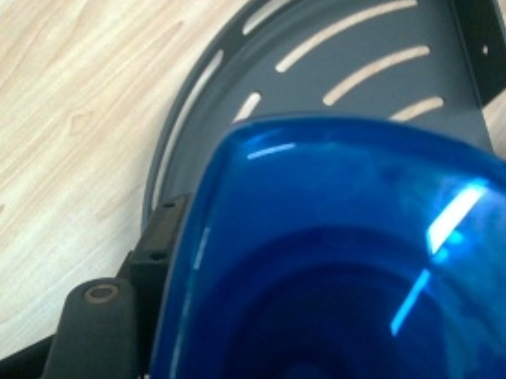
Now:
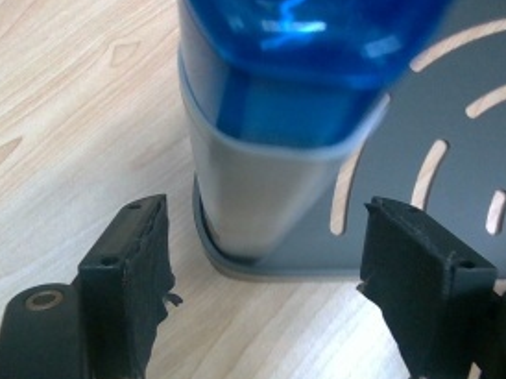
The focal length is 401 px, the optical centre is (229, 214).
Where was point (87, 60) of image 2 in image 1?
[51, 132]
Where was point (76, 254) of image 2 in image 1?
[59, 297]
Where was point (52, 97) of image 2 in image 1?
[25, 167]
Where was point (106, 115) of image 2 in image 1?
[71, 177]
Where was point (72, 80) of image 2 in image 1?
[40, 151]
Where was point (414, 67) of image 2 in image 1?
[326, 103]
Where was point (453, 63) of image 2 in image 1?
[359, 95]
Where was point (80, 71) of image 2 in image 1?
[46, 142]
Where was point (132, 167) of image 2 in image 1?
[97, 219]
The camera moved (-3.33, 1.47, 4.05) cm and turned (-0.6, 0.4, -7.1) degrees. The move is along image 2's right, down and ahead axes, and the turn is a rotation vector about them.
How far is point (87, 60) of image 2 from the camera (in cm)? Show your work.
Match in image 1: (51, 132)
Lens distortion: small
With the camera's turn undone = (51, 132) rotated by (0.6, -0.4, 7.1) degrees = (59, 106)
Shift in y = 106 - 60 = 46 px
Pixels from centre = 106 - 214 = -108 px
Depth = (focal length × move down - pixels from centre × move ahead) / shift = (401 × 1.47 - (-108) × 4.05) / 46 = (589.47 - (-437.4)) / 46 = 1026.87 / 46 = 22.3 cm
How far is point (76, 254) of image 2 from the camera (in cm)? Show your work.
Match in image 1: (59, 297)
Lens distortion: small
With the camera's turn undone = (59, 297) rotated by (0.6, -0.4, 7.1) degrees = (47, 271)
Shift in x = 47 - 76 = -29 px
Pixels from centre = 47 - 229 = -182 px
Depth = (focal length × move right - pixels from centre × move ahead) / shift = (401 × (-3.33) - (-182) × 4.05) / (-29) = (-1335.33 - (-737.1)) / (-29) = -598.23 / (-29) = 20.6 cm
